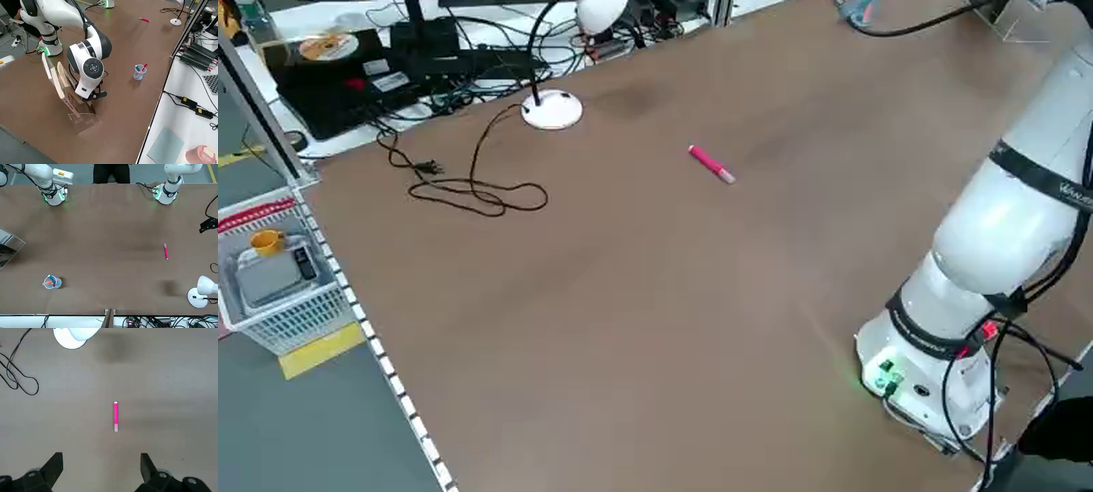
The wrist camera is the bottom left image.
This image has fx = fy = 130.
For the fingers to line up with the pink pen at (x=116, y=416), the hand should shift 30 millimetres to the right.
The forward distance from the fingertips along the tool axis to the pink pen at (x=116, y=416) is 429 millimetres.
